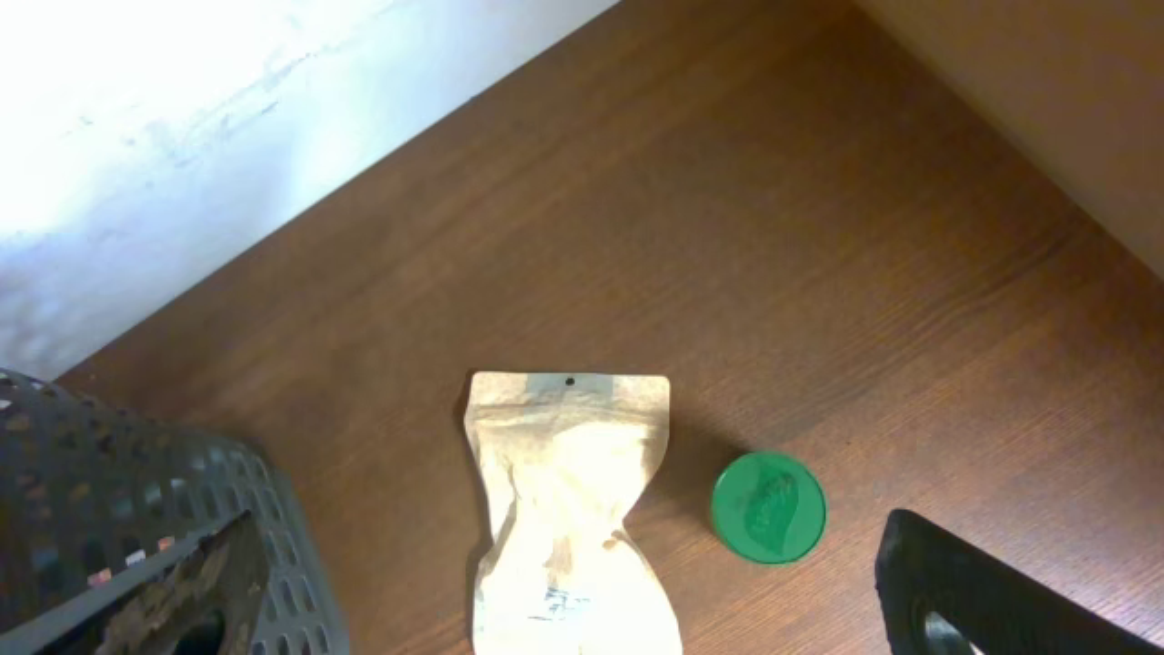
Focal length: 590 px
Write the position of the beige paper pouch relative to the camera as x, y, z, in millimetres, using the axes x right, y down, z forward.
(-6, 76, 430)
Determine the 3D coordinates of the green-lidded jar in the camera frame, defined as x right, y down, z forward, and express them in millimetres.
(114, 109, 347)
